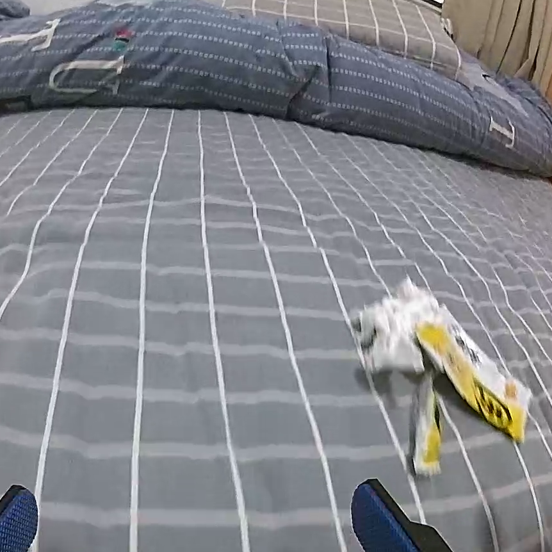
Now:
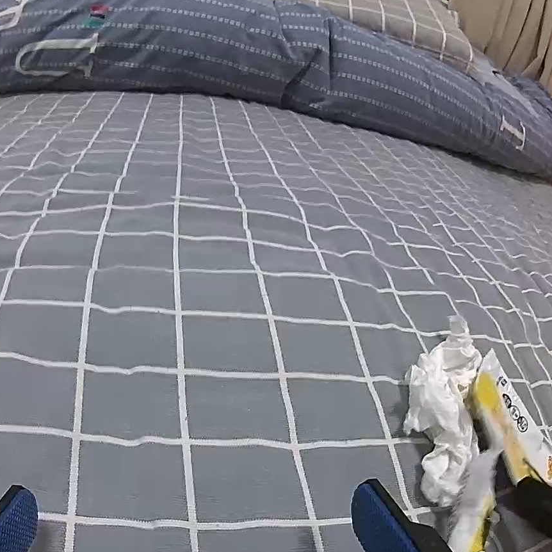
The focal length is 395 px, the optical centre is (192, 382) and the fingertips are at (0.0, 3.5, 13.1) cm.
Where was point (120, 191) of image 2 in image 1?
[157, 193]
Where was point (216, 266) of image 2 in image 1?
[232, 242]
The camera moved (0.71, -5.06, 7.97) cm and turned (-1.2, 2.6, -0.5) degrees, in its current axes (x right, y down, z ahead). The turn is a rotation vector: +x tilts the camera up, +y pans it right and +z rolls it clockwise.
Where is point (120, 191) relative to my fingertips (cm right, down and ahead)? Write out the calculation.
Same point in image 1: (157, 193)
Lens distortion: too large to triangulate
Depth by eye: about 28.8 cm
Right of the camera: about -5.8 cm
Down from the camera: about -15.5 cm
From the fingertips = (right, down, depth) - fingertips = (-5.8, -15.5, 28.8) - (0.0, 3.5, 13.1) = (-5.8, -19.0, 15.7) cm
Between the fingers? no
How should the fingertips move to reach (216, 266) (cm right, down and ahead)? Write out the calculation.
Same point in image 1: (232, 242)
Lens distortion: too large to triangulate
Depth by eye: about 23.3 cm
Right of the camera: about 1.5 cm
Down from the camera: about -7.1 cm
From the fingertips = (right, down, depth) - fingertips = (1.5, -7.1, 23.3) - (0.0, 3.5, 13.1) = (1.5, -10.6, 10.2) cm
Between the fingers? no
